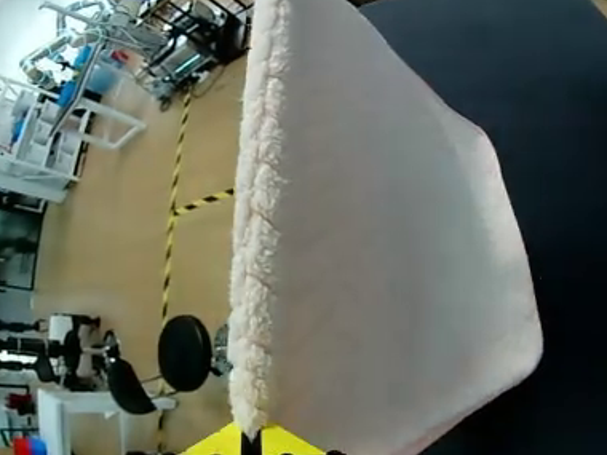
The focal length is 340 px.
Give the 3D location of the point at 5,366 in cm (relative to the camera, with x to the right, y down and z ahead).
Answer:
(-203.0, 86.9, 149.9)

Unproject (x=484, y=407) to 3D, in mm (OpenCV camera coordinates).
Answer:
(227, 196, 320)

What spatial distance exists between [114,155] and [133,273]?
1.31m

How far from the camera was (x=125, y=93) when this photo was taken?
2.98m

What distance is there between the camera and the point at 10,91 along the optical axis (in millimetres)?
2320

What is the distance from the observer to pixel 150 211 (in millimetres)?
2069

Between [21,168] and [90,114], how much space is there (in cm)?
107.1

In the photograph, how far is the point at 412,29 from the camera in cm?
52.7

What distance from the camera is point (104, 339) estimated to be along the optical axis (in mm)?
1993

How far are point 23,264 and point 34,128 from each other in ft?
5.75

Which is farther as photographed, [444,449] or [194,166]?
[194,166]

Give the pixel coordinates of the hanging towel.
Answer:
(363,216)

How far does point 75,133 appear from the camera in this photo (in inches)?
97.85

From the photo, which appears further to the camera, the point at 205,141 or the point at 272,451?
the point at 205,141

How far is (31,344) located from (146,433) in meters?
1.10

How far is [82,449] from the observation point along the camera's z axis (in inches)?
71.02

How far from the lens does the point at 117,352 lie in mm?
1891

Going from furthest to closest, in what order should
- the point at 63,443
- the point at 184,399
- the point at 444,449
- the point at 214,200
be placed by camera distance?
1. the point at 214,200
2. the point at 184,399
3. the point at 63,443
4. the point at 444,449
